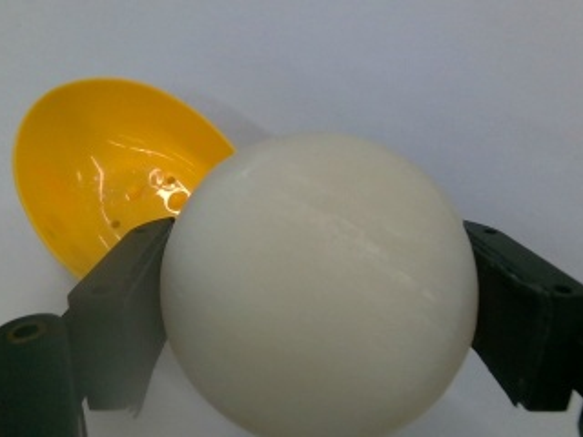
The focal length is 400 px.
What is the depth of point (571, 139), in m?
0.207
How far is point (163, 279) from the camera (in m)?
0.076
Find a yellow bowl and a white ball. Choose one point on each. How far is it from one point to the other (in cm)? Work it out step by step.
Yellow bowl: at (117, 150), depth ≈ 18.6 cm
White ball: at (321, 286), depth ≈ 6.6 cm
Difference across the image ≈ 9.3 cm
Depth difference = 18.6 - 6.6 = 12.0 cm
Distance = sqrt(difference across the image^2 + depth difference^2) = sqrt(9.3^2 + 12.0^2) = 15.2 cm
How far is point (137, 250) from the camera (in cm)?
8.1
